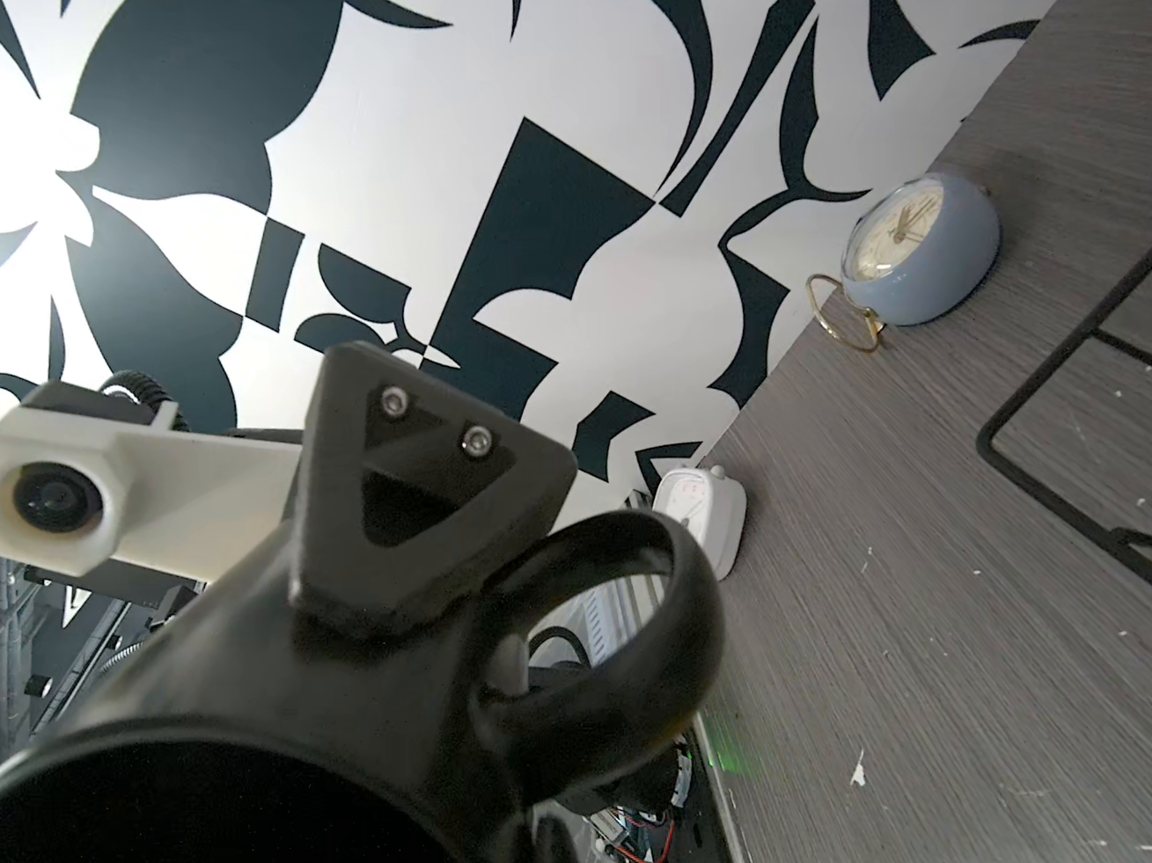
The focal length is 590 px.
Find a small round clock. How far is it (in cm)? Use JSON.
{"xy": [922, 245], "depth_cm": 36.9}
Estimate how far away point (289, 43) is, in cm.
45.6
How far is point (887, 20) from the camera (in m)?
0.460
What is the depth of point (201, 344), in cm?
59.2
